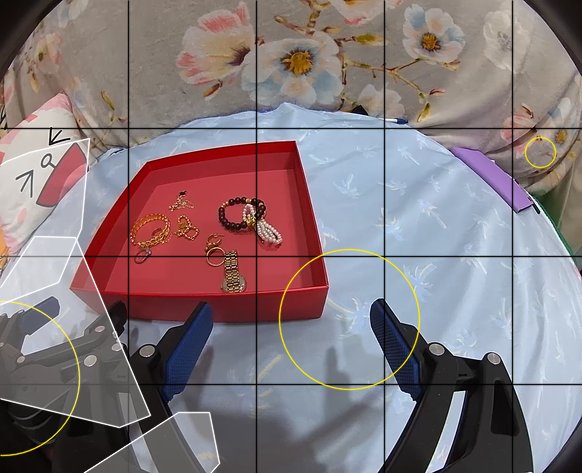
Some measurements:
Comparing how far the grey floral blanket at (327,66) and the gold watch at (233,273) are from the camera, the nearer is the gold watch.
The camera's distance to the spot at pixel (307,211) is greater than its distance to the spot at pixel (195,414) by 9.3 cm.
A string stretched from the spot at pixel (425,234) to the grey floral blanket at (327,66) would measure 39.8 cm.
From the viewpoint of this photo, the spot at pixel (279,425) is 12.0 cm away.
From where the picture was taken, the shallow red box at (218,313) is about 15.6 cm away.
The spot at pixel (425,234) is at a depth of 24.3 cm.
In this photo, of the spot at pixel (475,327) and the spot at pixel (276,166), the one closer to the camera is the spot at pixel (475,327).
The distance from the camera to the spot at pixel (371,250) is 22.6 cm.
